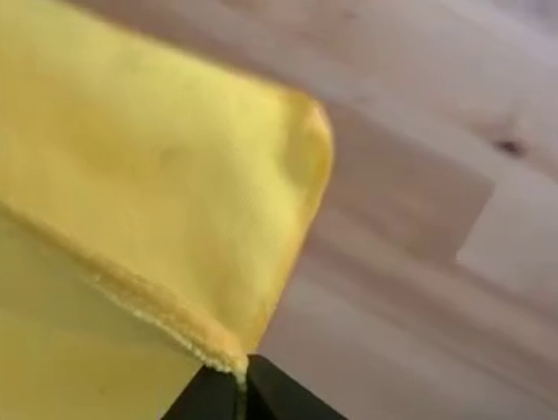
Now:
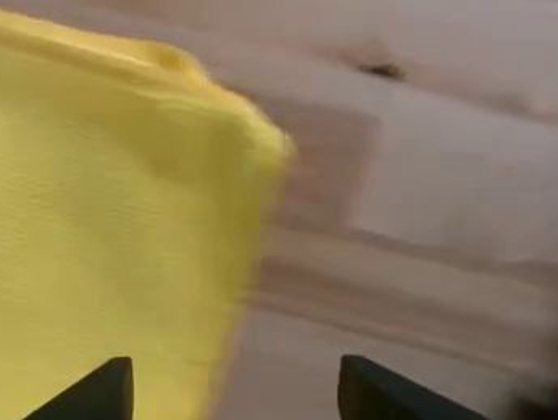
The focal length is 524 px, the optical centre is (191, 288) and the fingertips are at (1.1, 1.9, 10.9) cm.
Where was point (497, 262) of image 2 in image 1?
out of view
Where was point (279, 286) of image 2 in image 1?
[391, 297]
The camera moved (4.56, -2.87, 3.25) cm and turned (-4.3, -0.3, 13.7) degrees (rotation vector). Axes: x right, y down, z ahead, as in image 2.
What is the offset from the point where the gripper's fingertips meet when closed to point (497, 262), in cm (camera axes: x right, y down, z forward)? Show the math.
Match in image 1: out of view, so can't triangulate
Depth ≈ 16.2 cm
Right of the camera = (x - centre x) · depth / focal length = (497 - 191) · 16.2 / 524 = 9.5 cm
Down from the camera = (y - centre y) · depth / focal length = (262 - 288) · 16.2 / 524 = -0.8 cm
From the fingertips = (right, down, depth) - fingertips = (9.5, -0.8, 16.2) - (1.1, 1.9, 10.9) = (8.4, -2.7, 5.3) cm
Between the fingers? no
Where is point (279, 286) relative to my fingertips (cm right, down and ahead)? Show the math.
Match in image 1: (391, 297)
Lens distortion: small
Without the rotation = (391, 297) rotated by (4.3, 0.3, -13.7) degrees = (387, 210)
Disparity in x = 387 - 279 = 108 px
Pixels from centre = 387 - 191 = 196 px
Depth = (focal length · move right - pixels from centre · move ahead) / disparity = (524 · 4.56 - 196 · 3.25) / 108 = (2389.44 - 637) / 108 = 1752.44 / 108 = 16.2 cm
Right of the camera = (x - centre x) · depth / focal length = (279 - 191) · 16.2 / 524 = 2.7 cm
Down from the camera = (y - centre y) · depth / focal length = (286 - 288) · 16.2 / 524 = -0.1 cm
From the fingertips = (right, down, depth) - fingertips = (2.7, -0.1, 16.2) - (1.1, 1.9, 10.9) = (1.6, -2.0, 5.3) cm
Between the fingers? no
